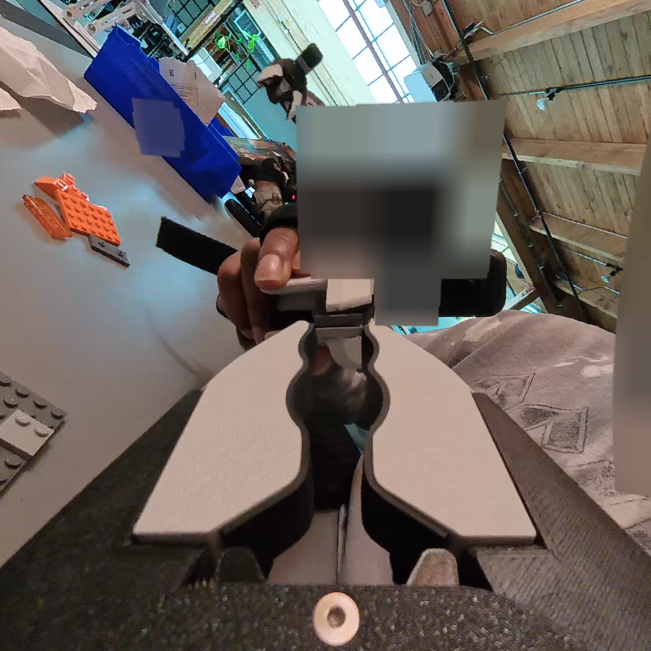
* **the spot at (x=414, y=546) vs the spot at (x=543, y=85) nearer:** the spot at (x=414, y=546)
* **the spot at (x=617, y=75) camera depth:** 126 inches
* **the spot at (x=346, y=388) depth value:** 16 inches
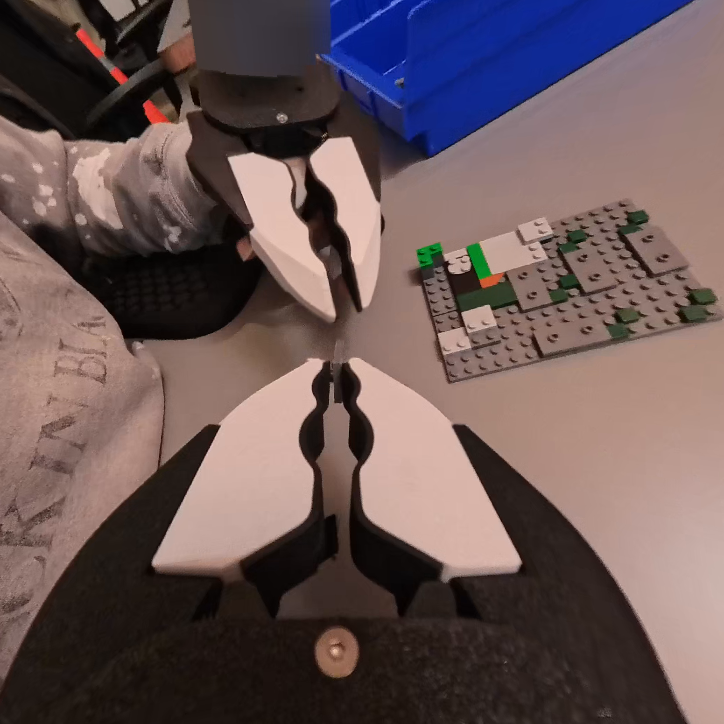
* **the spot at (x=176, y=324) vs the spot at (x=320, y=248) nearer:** the spot at (x=320, y=248)
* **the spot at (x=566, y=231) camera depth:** 10 inches
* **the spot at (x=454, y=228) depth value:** 11 inches
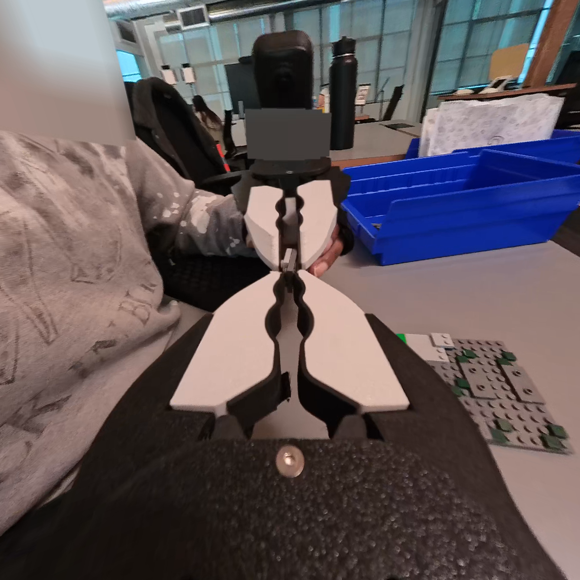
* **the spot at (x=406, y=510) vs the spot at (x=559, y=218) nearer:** the spot at (x=406, y=510)
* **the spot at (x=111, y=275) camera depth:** 9 inches
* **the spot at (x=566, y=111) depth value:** 107 inches
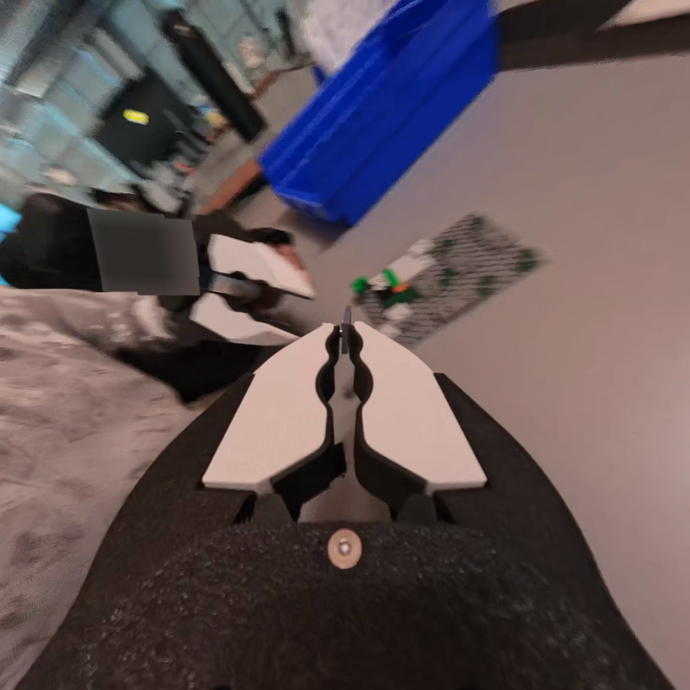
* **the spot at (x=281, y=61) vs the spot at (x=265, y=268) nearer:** the spot at (x=265, y=268)
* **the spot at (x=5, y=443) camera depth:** 8 inches
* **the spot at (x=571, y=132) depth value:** 10 inches
